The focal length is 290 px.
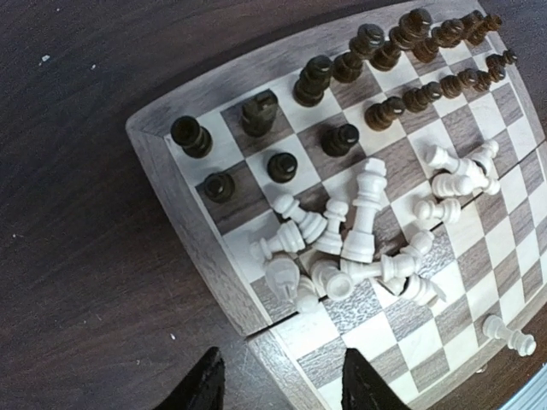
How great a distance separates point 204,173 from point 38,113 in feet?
0.505

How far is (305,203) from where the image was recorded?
0.506 ft

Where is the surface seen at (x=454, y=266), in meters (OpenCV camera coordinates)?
(0.116, 0.036, 0.167)

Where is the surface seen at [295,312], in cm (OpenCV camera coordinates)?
(0.8, 5.6, 15.7)

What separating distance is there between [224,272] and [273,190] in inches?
2.04

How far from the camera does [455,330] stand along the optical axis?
6.78 inches

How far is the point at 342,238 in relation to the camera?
0.154 metres

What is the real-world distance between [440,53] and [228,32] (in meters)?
0.147

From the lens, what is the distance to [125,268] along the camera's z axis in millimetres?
171

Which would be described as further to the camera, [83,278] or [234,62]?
[83,278]

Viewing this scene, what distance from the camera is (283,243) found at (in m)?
0.141

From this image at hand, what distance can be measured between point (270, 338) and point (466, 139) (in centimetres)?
17.9

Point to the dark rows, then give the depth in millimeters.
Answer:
[342,137], 129 millimeters

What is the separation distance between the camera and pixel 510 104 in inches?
6.50

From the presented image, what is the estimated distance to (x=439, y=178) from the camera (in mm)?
154

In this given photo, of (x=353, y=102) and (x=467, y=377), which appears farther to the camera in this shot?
(x=467, y=377)

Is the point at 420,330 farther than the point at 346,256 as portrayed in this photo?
Yes

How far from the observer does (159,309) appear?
6.89 inches
